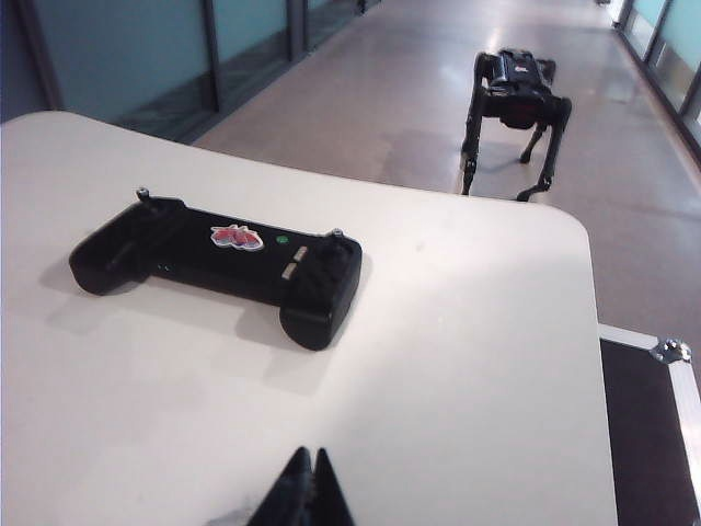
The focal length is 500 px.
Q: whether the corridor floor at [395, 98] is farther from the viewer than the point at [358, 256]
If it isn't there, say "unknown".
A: Yep.
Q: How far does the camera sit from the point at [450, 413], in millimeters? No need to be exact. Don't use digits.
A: Three hundred twenty-seven millimetres.
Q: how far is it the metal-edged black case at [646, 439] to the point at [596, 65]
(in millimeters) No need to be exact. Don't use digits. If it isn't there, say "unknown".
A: Three thousand five hundred forty millimetres.
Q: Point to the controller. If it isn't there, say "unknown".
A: [220, 261]
